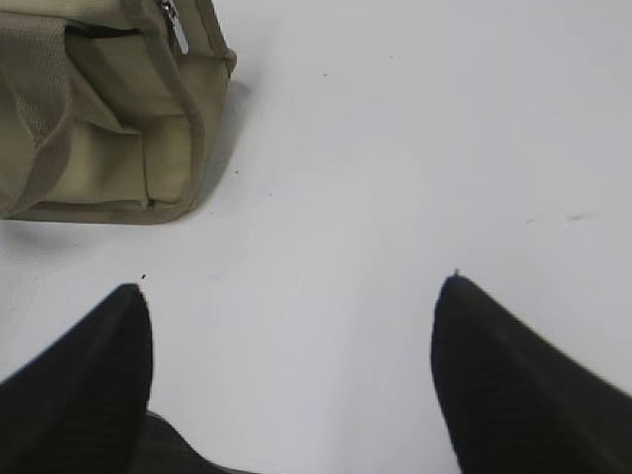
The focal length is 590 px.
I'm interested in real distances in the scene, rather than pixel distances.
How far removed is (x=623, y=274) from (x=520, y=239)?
6.2cm

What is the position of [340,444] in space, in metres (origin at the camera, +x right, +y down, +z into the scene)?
(0.013, 0.112, 0.326)

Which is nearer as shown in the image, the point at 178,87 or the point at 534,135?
the point at 178,87

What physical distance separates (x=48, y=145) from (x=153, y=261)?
0.11 metres

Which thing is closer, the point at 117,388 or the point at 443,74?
the point at 117,388

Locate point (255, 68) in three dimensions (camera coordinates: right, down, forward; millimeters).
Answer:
(-52, -144, 496)

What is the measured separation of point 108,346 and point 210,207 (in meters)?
0.33

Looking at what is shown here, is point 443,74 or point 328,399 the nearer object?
point 328,399

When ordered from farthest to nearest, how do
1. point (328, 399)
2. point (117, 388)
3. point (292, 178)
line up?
point (292, 178) → point (328, 399) → point (117, 388)

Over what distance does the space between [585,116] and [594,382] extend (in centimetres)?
40.6

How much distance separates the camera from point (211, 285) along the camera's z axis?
386 mm

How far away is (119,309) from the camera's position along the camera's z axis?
0.343ft

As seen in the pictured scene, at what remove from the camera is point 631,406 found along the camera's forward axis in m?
0.08

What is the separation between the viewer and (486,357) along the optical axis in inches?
3.68

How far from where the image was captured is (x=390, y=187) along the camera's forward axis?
419mm

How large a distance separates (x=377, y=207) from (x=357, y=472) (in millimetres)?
172

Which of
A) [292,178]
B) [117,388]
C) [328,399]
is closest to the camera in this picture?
[117,388]

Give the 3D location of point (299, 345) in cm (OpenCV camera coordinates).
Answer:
(-1.0, 6.5, 35.9)

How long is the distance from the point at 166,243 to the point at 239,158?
87 mm

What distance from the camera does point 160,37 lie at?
12.21 inches

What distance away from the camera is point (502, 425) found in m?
0.09

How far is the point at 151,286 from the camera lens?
0.39m

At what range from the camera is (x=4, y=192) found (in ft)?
1.20
